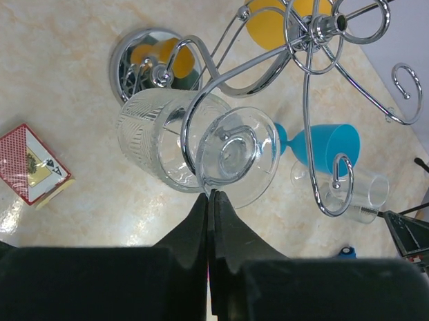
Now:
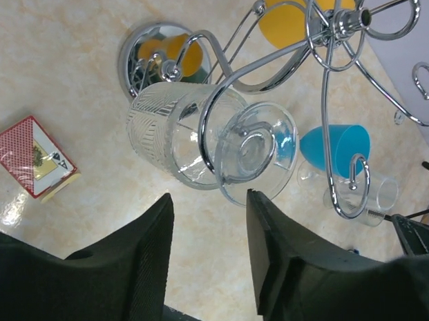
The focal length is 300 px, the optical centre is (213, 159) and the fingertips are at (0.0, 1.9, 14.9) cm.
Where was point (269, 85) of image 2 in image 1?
[255, 89]
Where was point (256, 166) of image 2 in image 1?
[238, 168]
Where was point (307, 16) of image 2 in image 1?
[285, 22]
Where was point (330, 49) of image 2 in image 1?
[310, 53]
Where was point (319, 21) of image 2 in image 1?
[298, 26]
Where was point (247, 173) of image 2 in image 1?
[229, 176]
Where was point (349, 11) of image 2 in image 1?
[326, 17]
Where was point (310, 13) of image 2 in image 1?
[288, 20]
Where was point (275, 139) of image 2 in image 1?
[256, 142]
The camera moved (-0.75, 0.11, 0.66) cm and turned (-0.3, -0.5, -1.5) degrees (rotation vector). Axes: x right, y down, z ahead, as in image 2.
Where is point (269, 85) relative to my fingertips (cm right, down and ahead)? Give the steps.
Match in image 1: (255, 89)
Lens distortion: small
Corrected for the turn = (255, 89) rotated by (0.3, 0.5, 1.5) degrees = (260, 88)
Disparity in x = 260 − 269 = -9 px, too small to triangulate
Estimated depth ≈ 24.8 cm
Right of the camera = (x − centre x) × depth / focal length = (269 − 213) × 24.8 / 300 = 4.6 cm
Down from the camera = (y − centre y) × depth / focal length = (85 − 159) × 24.8 / 300 = -6.1 cm
Offset = (right, down, depth) − fingertips = (4.6, -6.1, 24.8) − (0.0, 1.9, 14.9) = (4.6, -8.0, 9.9) cm
Between the fingers? no
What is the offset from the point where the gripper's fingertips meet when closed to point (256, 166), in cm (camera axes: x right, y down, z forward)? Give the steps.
Match in image 1: (238, 168)
Lens distortion: small
Corrected for the turn = (238, 168) rotated by (0.3, 0.5, 1.5) degrees = (240, 167)
Disparity in x = 240 − 256 = -16 px
Pixels from centre = 240 − 213 = 27 px
Depth = (focal length × move right − pixels from centre × move ahead) / disparity = (300 × (-0.75) − 27 × 0.66) / (-16) = (-225 − 17.82) / (-16) = -242.82 / (-16) = 15.2 cm
Right of the camera = (x − centre x) × depth / focal length = (256 − 213) × 15.2 / 300 = 2.2 cm
Down from the camera = (y − centre y) × depth / focal length = (166 − 159) × 15.2 / 300 = 0.4 cm
Offset = (right, down, depth) − fingertips = (2.2, 0.4, 15.2) − (0.0, 1.9, 14.9) = (2.2, -1.5, 0.3) cm
Between the fingers? maybe
